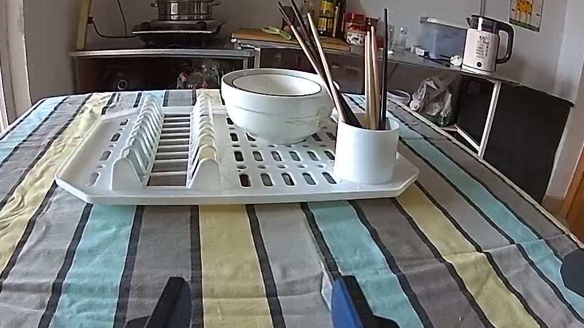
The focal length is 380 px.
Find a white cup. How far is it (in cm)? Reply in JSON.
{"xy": [365, 152], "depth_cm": 37.4}
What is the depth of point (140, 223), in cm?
32.0
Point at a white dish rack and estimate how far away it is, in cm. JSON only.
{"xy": [153, 152], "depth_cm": 43.2}
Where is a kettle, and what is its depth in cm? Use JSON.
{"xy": [485, 31], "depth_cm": 121.7}
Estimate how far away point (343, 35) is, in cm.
162.8
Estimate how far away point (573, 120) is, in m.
1.54
